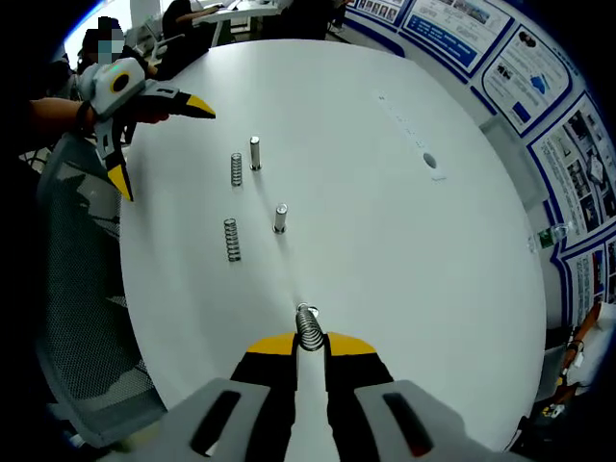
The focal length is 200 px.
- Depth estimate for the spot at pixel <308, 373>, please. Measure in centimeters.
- About 20.8 cm
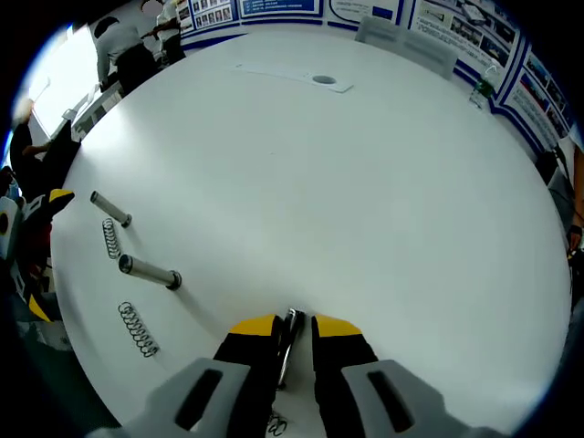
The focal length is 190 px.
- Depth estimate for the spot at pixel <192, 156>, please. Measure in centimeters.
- About 18.5 cm
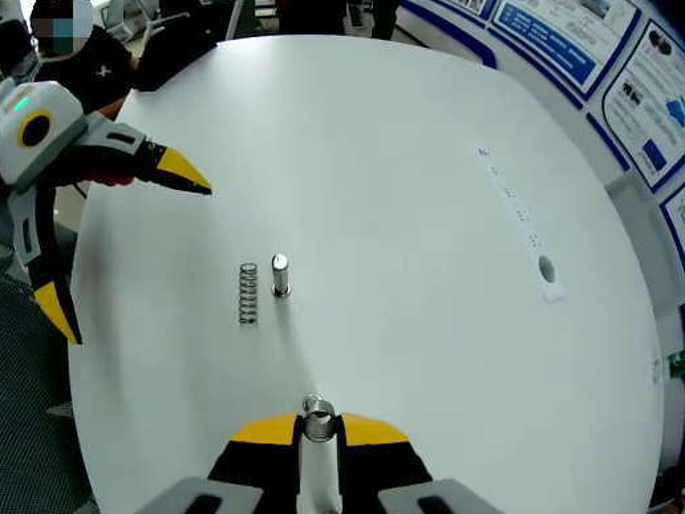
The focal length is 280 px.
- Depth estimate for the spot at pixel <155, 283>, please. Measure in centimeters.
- About 21.9 cm
